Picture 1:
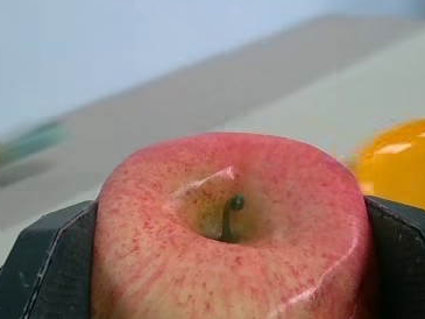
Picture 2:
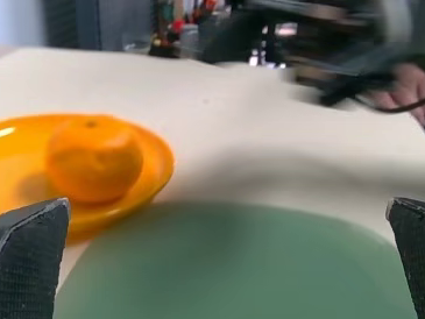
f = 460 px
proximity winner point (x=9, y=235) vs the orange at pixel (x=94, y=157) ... point (x=9, y=235)
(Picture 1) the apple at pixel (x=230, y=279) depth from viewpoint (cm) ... 7.5
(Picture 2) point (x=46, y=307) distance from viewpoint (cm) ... 8.3
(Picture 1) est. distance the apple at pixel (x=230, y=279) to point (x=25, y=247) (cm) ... 3.3
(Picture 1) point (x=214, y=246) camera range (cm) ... 8.4
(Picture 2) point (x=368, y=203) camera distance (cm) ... 36.9
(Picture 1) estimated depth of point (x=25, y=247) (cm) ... 7.1
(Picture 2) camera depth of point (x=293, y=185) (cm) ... 38.9
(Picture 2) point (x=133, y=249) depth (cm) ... 29.7
